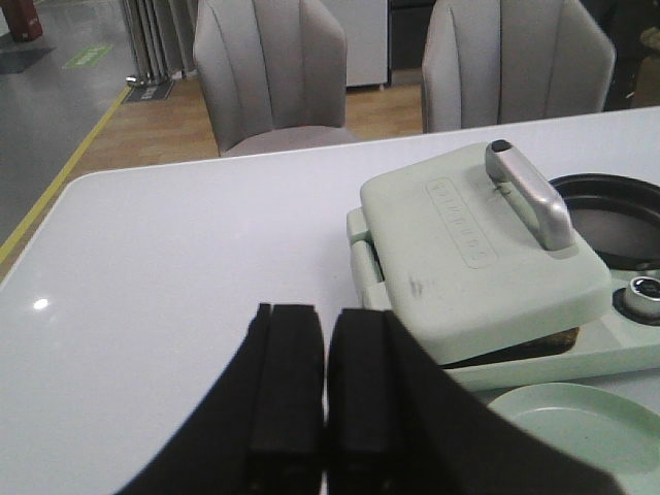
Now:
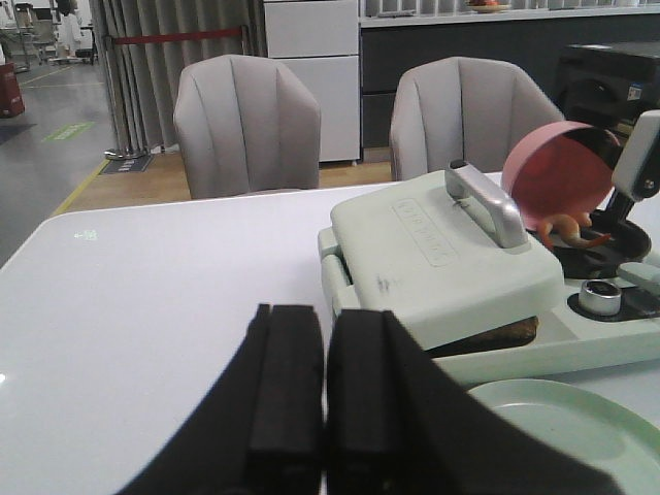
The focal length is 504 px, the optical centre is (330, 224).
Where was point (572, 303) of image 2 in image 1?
[617, 302]
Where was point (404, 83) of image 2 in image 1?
[439, 10]
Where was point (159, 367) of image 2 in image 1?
[191, 354]
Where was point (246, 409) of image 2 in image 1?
on the gripper
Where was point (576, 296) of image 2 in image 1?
[622, 292]
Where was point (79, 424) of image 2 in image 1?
[118, 416]
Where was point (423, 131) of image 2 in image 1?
[457, 66]
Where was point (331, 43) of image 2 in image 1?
out of view
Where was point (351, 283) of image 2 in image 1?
[382, 278]
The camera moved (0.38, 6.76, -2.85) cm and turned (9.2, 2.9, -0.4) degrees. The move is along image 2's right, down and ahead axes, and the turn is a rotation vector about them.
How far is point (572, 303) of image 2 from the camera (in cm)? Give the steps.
In image 1: (617, 302)
Lens distortion: small
Corrected for the turn = (617, 302) rotated by (-9.2, -2.9, 0.4) degrees = (594, 386)
Shift in y = 386 - 303 = 83 px
Pixels from centre = 386 - 224 = 162 px
Depth = (focal length * move down - pixels from centre * move ahead) / shift = (504 * 6.76 - 162 * (-2.85)) / 83 = (3407.04 - (-461.7)) / 83 = 3868.74 / 83 = 46.6 cm
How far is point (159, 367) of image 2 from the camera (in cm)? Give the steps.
In image 1: (191, 354)
Lens distortion: small
Corrected for the turn = (191, 354) rotated by (-9.2, -2.9, 0.4) degrees = (153, 447)
Shift in y = 447 - 367 = 80 px
Pixels from centre = 447 - 224 = 223 px
Depth = (focal length * move down - pixels from centre * move ahead) / shift = (504 * 6.76 - 223 * (-2.85)) / 80 = (3407.04 - (-635.55)) / 80 = 4042.59 / 80 = 50.5 cm
